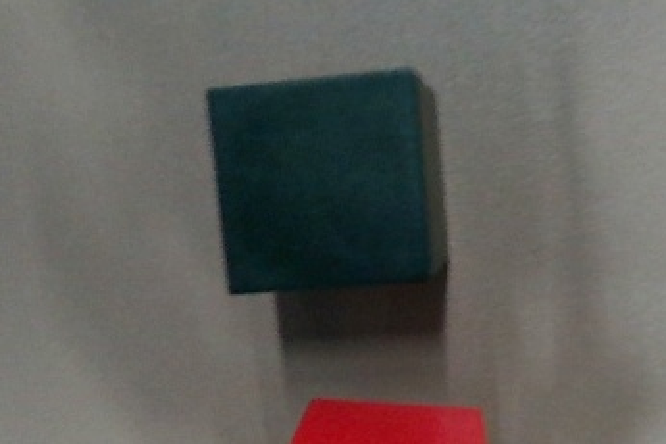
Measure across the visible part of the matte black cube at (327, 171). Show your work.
Actual size ≈ 3.1 cm
Endpoints: (318, 79), (339, 289)
Size in pixels = √((339 − 318)² + (289 − 79)²) = 211 px
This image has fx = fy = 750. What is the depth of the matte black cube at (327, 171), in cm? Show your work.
Distance = focal length × actual size / size in pixels = 750 × 3.1 / 211 = 11.0 cm
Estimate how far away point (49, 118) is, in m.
0.162
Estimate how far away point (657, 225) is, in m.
0.151
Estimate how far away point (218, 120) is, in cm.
10.9
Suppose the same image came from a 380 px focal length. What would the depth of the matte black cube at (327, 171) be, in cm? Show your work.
Distance = focal length × actual size / size in pixels = 380 × 3.1 / 211 = 5.6 cm
